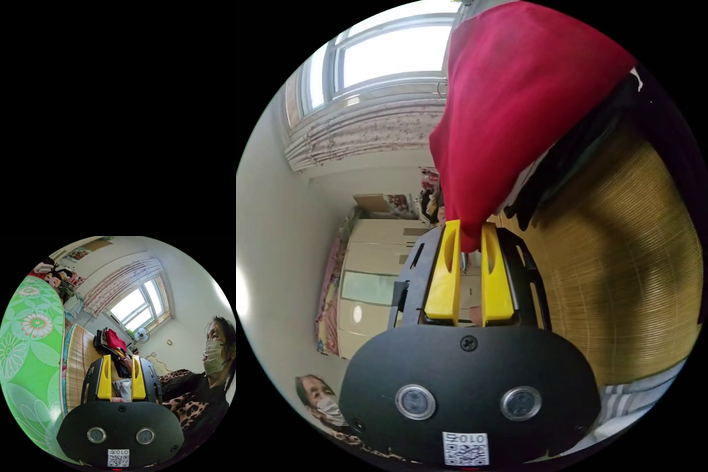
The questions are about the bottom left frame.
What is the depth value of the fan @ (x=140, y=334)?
That's 226.3 centimeters.
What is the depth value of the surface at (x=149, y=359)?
That's 269.5 centimeters.
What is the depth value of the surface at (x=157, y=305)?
That's 217.8 centimeters.
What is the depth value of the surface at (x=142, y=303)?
That's 210.6 centimeters.
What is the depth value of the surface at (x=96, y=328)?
That's 183.4 centimeters.
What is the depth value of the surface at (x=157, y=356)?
That's 251.7 centimeters.
